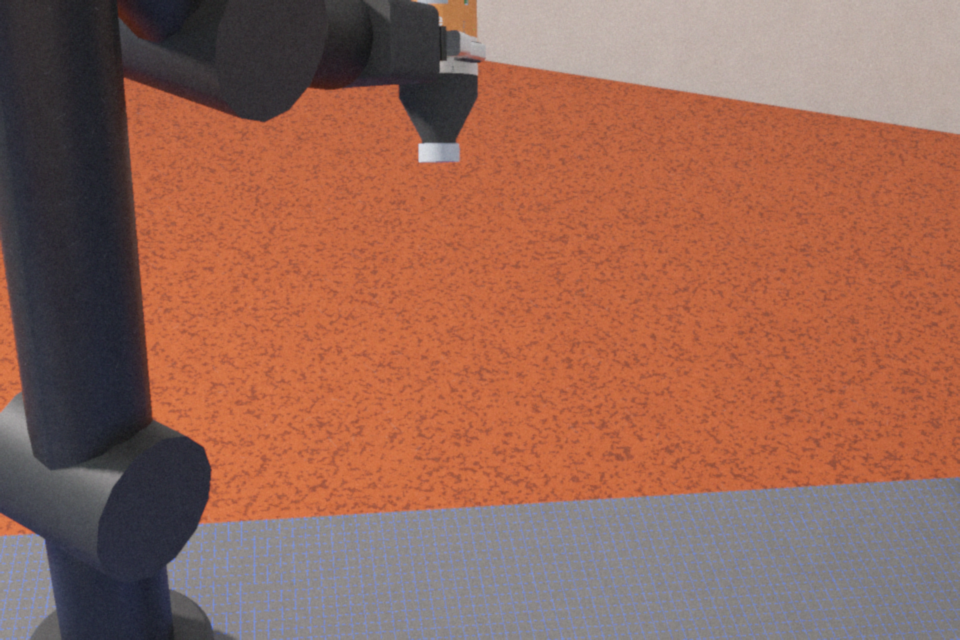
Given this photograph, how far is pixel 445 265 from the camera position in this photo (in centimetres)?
275.5

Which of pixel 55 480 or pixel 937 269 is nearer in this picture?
pixel 55 480

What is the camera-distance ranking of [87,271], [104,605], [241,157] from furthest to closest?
[241,157]
[104,605]
[87,271]

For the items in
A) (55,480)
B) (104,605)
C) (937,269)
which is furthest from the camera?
(937,269)

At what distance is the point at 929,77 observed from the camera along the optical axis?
130.90 inches

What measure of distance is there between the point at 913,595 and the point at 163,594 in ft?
1.83

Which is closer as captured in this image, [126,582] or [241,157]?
[126,582]

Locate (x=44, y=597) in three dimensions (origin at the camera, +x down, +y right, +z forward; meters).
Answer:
(0.204, -0.320, 1.042)

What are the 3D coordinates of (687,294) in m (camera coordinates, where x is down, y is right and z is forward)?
(-0.049, 0.395, 2.696)

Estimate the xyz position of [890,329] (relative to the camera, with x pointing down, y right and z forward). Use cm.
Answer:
(1.8, 75.8, 261.6)

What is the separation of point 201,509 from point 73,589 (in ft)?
0.30

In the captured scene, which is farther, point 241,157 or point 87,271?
point 241,157

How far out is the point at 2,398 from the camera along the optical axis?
7.655ft

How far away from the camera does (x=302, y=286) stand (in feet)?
8.76

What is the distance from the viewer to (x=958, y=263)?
9.308 feet

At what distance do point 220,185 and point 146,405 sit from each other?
2212mm

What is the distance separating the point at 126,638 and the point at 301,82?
1.223 feet

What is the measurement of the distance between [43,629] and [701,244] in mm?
2071

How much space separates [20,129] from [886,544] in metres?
0.74

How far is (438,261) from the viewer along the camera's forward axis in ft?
9.08

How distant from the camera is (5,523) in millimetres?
2073

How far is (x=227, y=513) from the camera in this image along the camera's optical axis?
2110 mm

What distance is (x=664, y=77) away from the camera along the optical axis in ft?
11.57
